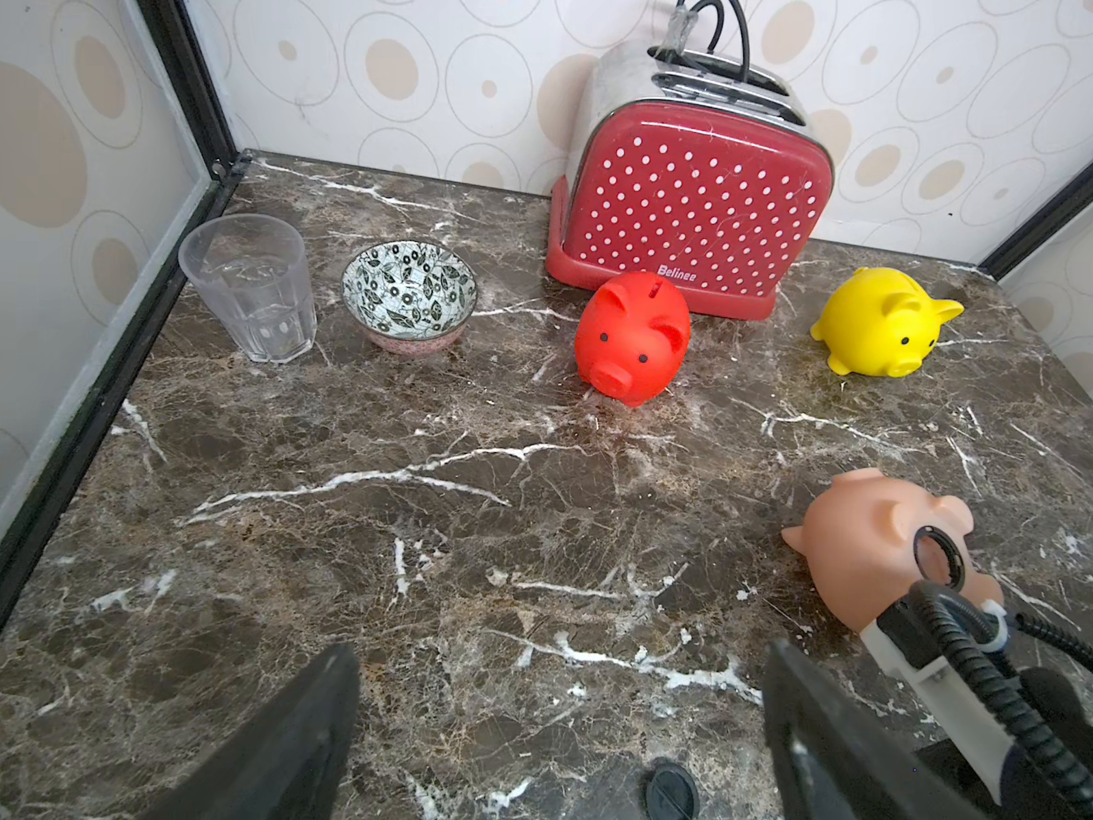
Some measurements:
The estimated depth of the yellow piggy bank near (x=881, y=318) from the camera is 49 centimetres.
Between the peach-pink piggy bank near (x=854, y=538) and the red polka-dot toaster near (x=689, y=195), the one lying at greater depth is the red polka-dot toaster.
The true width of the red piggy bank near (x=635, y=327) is 9 centimetres.
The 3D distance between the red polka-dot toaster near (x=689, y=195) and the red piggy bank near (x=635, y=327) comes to 15 centimetres.
